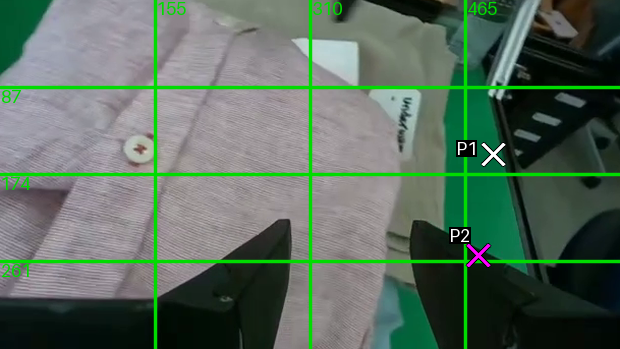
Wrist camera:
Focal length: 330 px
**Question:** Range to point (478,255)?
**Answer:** approximately 76 mm

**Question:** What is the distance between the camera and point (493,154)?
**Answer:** approximately 362 mm

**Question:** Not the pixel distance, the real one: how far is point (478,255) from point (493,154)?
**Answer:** approximately 332 mm

